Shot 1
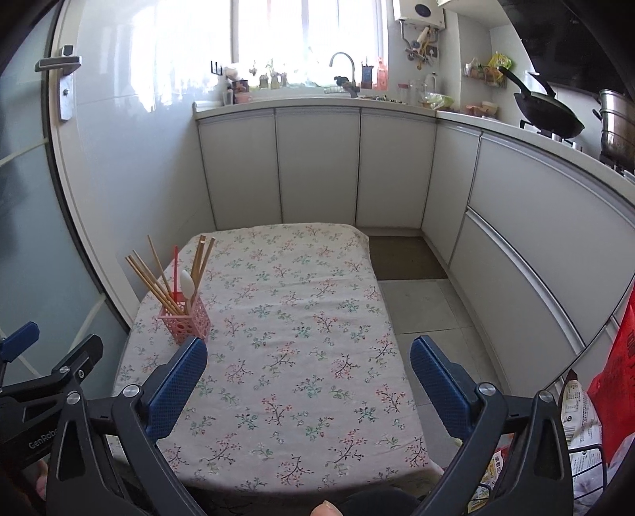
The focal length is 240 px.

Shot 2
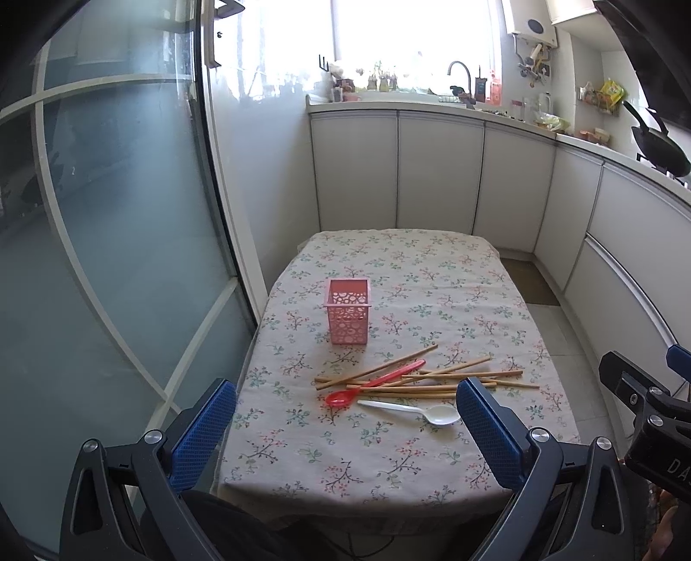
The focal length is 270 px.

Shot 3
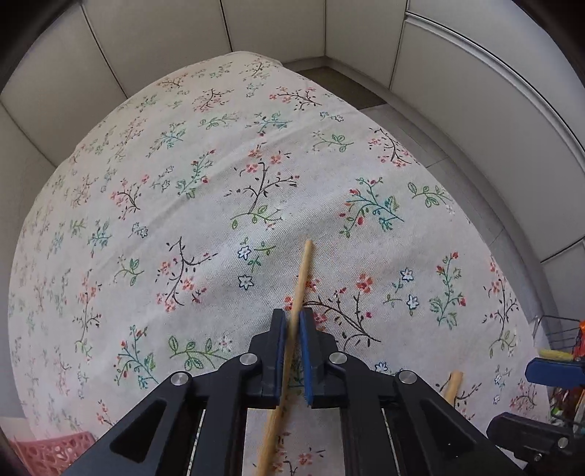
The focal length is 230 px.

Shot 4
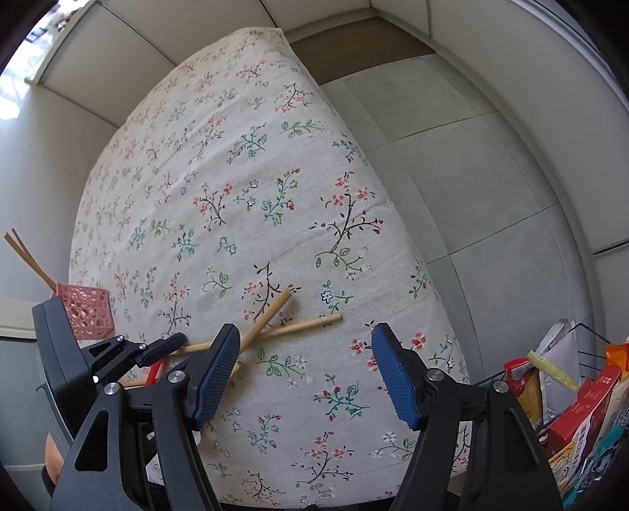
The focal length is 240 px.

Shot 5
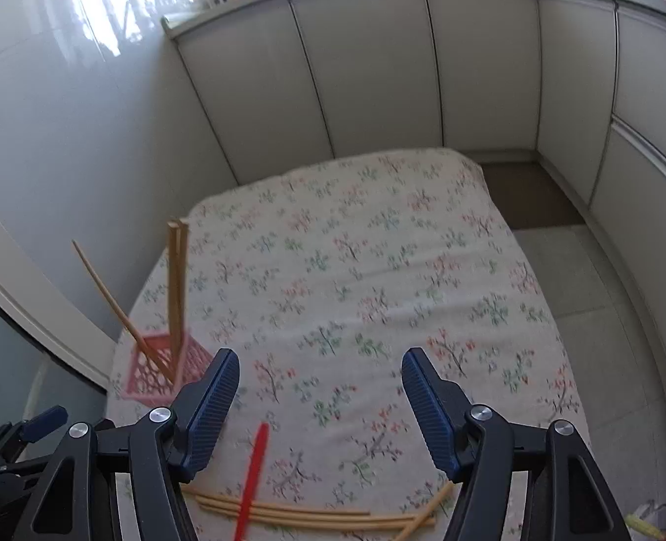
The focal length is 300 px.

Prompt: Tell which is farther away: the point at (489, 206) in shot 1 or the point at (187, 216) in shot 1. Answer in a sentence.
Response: The point at (187, 216) in shot 1 is more distant.

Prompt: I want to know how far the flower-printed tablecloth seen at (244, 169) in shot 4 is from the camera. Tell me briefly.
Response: Roughly 8.9 inches.

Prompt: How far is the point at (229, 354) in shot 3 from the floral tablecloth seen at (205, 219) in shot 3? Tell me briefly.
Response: 4.5 inches

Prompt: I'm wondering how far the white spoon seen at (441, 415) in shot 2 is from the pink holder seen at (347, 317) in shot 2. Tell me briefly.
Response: Just about 8.9 inches.

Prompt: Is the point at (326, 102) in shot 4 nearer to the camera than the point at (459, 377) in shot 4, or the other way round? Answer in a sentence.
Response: The point at (459, 377) in shot 4 is the nearer one.

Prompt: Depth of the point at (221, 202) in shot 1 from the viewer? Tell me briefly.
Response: Estimated at 50.0 inches.

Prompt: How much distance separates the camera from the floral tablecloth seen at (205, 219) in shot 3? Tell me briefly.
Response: Maybe 7.3 inches.

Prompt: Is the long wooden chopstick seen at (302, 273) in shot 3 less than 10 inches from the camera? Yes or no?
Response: yes

